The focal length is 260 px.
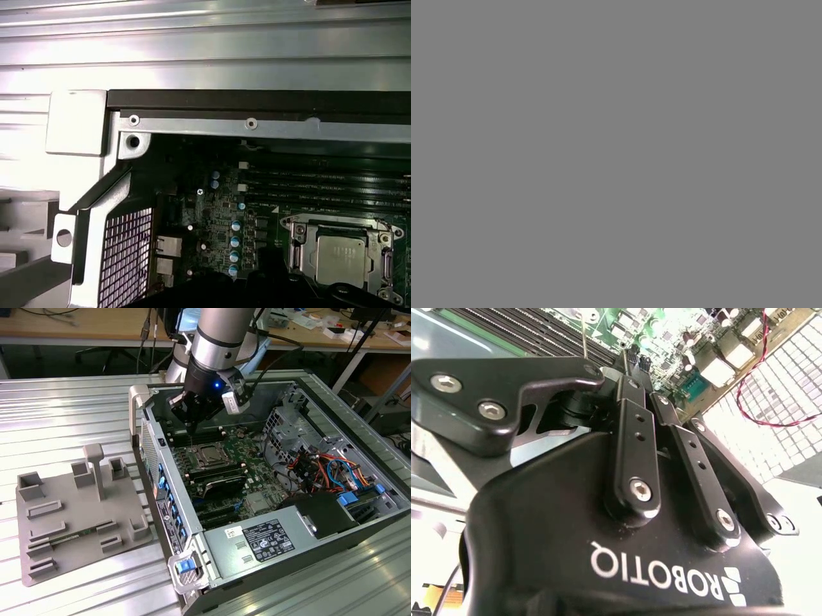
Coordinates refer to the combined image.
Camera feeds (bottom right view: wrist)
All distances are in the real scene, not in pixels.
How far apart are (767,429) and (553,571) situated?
16.0 centimetres

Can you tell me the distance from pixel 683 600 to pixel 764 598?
0.100ft

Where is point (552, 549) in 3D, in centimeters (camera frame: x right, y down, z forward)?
(-1.4, 2.0, 5.7)

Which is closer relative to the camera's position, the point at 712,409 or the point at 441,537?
the point at 712,409

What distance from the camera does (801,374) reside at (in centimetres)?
15.6

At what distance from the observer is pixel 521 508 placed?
6.1 centimetres

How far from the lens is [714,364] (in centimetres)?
19.4

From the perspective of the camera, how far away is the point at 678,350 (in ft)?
0.701

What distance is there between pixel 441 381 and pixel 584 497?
5.5cm

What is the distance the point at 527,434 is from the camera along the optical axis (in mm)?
107

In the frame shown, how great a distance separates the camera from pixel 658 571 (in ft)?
0.212

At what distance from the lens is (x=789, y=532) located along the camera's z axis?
0.096 meters

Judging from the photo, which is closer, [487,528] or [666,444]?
[487,528]

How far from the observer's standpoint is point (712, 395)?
0.218 metres

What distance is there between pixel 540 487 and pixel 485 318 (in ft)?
0.621

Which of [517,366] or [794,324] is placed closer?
[517,366]

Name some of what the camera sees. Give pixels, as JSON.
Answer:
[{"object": "thin wire cpu locking lever", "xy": [584, 338]}]

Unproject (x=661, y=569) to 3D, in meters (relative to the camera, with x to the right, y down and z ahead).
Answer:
(0.012, 0.028, 0.065)
